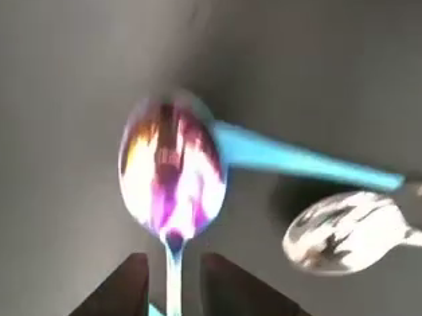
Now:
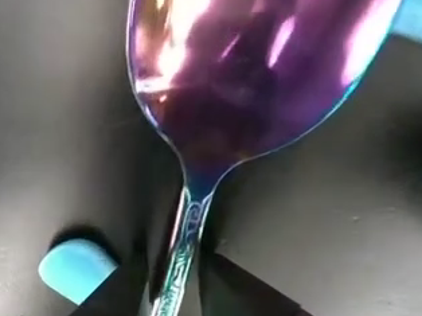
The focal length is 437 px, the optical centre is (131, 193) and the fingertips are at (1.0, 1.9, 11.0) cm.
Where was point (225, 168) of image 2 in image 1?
[183, 239]
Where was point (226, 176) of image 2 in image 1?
[186, 242]
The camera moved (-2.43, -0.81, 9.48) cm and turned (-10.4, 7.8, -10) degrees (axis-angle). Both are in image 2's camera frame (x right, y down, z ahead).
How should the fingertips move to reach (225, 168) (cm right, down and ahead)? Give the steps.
In image 1: (183, 239)
Lens distortion: small
Corrected for the turn = (183, 239) rotated by (10.4, -7.8, 10) degrees = (122, 163)
Shift in x = 122 − 225 = -103 px
Pixels from centre = 122 − 131 = -9 px
Depth = (focal length × move right − pixels from centre × move ahead) ÷ shift = (437 × (-2.43) − (-9) × 9.48) ÷ (-103) = (-1061.91 − (-85.32)) ÷ (-103) = -976.59 ÷ (-103) = 9.5 cm
Right of the camera = (x − centre x) × depth ÷ focal length = (225 − 131) × 9.5 ÷ 437 = 2.0 cm
Down from the camera = (y − centre y) × depth ÷ focal length = (168 − 193) × 9.5 ÷ 437 = -0.5 cm
Offset = (right, down, depth) − fingertips = (2.0, -0.5, 9.5) − (1.0, 1.9, 11.0) = (1.0, -2.4, -1.5) cm
Between the fingers? no
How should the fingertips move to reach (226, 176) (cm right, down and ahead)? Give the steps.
In image 1: (186, 242)
Lens distortion: small
Corrected for the turn = (186, 242) rotated by (10.4, -7.8, 10) degrees = (124, 166)
Shift in x = 124 − 226 = -102 px
Pixels from centre = 124 − 131 = -7 px
Depth = (focal length × move right − pixels from centre × move ahead) ÷ shift = (437 × (-2.43) − (-7) × 9.48) ÷ (-102) = (-1061.91 − (-66.36)) ÷ (-102) = -995.55 ÷ (-102) = 9.8 cm
Right of the camera = (x − centre x) × depth ÷ focal length = (226 − 131) × 9.8 ÷ 437 = 2.1 cm
Down from the camera = (y − centre y) × depth ÷ focal length = (176 − 193) × 9.8 ÷ 437 = -0.4 cm
Offset = (right, down, depth) − fingertips = (2.1, -0.4, 9.8) − (1.0, 1.9, 11.0) = (1.1, -2.3, -1.2) cm
Between the fingers? no
